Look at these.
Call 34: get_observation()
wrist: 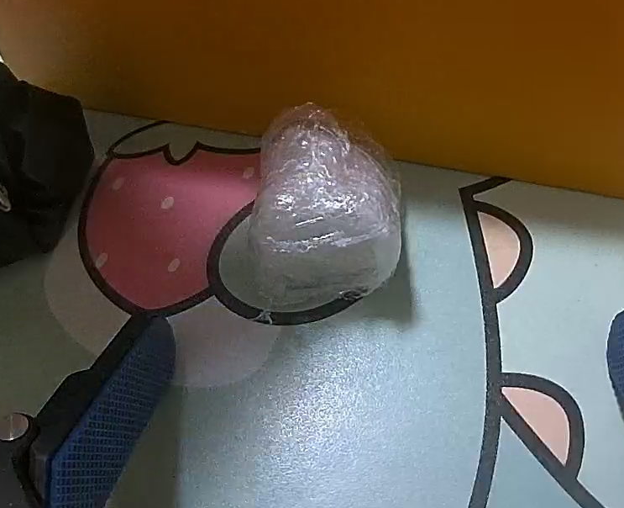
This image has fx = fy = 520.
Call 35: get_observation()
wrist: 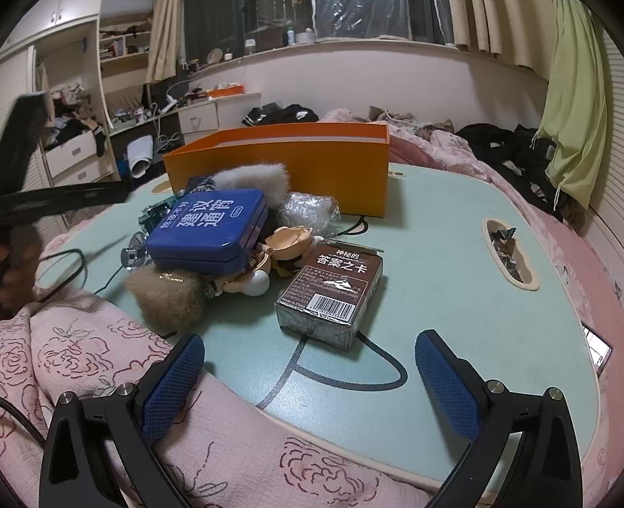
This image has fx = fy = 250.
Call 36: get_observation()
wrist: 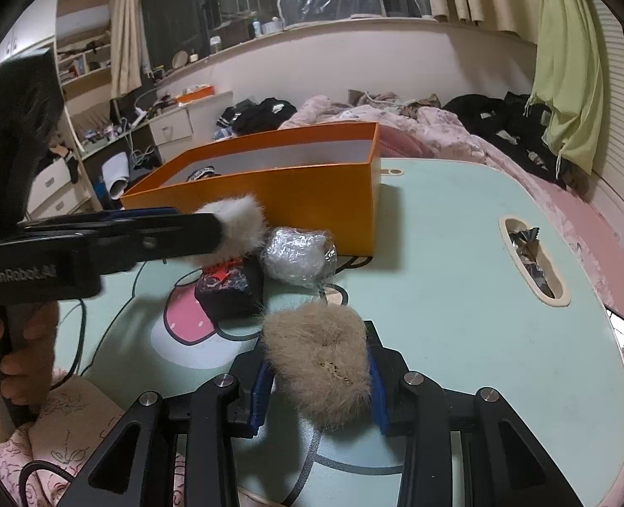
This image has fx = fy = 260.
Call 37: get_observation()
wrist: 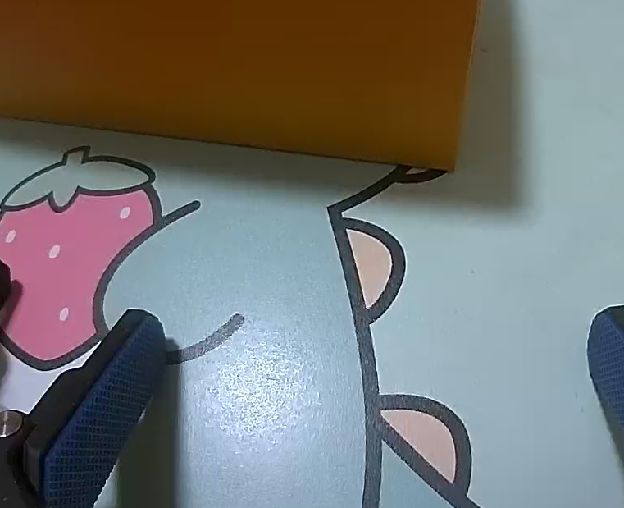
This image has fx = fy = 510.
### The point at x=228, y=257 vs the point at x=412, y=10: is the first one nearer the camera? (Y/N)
N

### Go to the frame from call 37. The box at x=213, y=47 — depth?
0.128 metres

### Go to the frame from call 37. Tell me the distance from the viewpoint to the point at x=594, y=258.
0.126 metres

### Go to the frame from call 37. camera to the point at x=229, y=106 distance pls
0.146 metres

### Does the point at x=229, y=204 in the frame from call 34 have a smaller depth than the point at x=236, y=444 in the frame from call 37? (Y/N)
N

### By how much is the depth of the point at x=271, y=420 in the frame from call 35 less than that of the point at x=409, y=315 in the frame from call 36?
0.048 metres

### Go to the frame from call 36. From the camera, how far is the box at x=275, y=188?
0.161 metres

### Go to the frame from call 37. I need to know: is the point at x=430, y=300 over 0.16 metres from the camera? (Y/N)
N

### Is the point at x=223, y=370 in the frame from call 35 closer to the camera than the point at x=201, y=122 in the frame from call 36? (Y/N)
Y

